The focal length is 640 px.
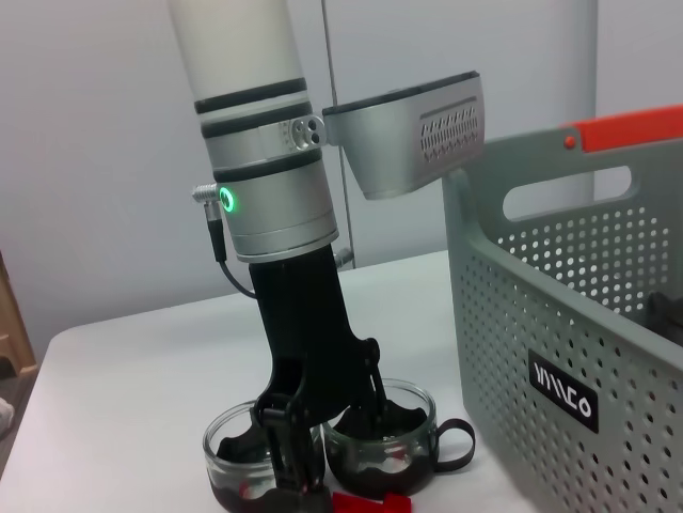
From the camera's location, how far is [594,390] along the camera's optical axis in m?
0.29

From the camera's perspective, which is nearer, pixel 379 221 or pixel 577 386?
pixel 577 386

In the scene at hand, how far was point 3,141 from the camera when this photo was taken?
683 millimetres

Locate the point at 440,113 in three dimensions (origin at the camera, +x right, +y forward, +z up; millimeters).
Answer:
(49, 342, 77)

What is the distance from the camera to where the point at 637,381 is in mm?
263

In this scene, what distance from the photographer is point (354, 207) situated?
78.4 centimetres

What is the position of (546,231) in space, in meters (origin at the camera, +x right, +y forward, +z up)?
(0.152, 0.497, 0.021)

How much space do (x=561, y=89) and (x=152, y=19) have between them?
474 millimetres

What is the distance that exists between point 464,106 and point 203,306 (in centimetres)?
46.5

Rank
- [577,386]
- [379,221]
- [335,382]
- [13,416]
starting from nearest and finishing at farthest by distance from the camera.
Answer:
[577,386]
[335,382]
[379,221]
[13,416]

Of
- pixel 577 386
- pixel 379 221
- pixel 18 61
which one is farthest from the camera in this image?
pixel 379 221

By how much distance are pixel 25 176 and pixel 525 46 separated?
57.7 centimetres

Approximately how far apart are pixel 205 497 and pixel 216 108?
26.2 centimetres

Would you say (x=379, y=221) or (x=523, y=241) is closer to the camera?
(x=523, y=241)

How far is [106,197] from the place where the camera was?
0.72m

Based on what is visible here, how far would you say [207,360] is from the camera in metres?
0.61

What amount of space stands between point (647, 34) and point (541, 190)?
0.22 meters

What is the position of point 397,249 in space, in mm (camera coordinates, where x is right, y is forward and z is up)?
(62, 816, 12)

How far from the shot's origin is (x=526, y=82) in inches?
30.43

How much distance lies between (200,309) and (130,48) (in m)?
0.29

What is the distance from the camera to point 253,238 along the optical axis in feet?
1.12

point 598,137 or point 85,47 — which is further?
point 85,47

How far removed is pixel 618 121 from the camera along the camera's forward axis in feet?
1.58
